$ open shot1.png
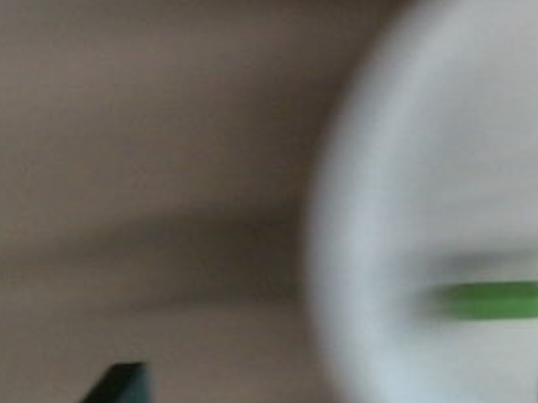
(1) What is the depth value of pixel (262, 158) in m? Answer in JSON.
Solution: {"estimate_m": 0.208}
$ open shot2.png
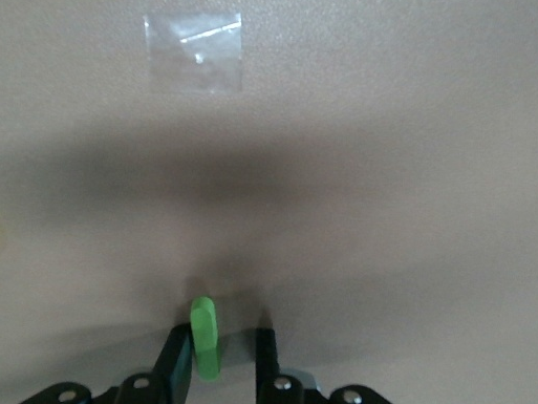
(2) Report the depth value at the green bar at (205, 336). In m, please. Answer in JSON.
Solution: {"estimate_m": 0.147}
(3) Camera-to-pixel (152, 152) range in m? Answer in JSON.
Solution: {"estimate_m": 0.136}
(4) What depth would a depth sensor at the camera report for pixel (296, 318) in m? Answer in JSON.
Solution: {"estimate_m": 0.155}
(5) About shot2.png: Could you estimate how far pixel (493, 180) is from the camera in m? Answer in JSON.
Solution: {"estimate_m": 0.143}
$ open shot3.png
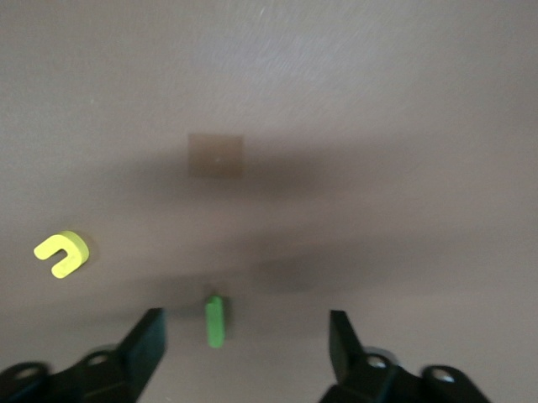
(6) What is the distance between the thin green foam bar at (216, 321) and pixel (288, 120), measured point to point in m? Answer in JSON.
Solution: {"estimate_m": 0.126}
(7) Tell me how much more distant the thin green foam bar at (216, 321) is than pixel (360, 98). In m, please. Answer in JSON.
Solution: {"estimate_m": 0.033}
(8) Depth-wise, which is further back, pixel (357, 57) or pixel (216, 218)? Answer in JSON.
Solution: {"estimate": "pixel (216, 218)"}
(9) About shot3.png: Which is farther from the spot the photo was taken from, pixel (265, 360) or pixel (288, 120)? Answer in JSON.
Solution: {"estimate": "pixel (265, 360)"}
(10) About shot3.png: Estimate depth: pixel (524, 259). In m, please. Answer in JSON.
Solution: {"estimate_m": 0.184}
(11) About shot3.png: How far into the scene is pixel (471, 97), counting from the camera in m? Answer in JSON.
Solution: {"estimate_m": 0.163}
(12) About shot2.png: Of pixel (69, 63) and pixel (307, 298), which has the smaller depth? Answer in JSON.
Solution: {"estimate": "pixel (69, 63)"}
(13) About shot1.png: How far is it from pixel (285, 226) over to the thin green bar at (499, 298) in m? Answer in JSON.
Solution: {"estimate_m": 0.064}
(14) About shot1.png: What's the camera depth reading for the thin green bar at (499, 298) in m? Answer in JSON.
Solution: {"estimate_m": 0.211}
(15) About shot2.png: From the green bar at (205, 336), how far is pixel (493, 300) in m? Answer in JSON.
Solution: {"estimate_m": 0.109}
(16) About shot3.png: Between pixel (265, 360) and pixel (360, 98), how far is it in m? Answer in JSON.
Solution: {"estimate_m": 0.169}
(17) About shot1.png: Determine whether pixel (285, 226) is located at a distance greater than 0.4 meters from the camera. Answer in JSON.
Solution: {"estimate": false}
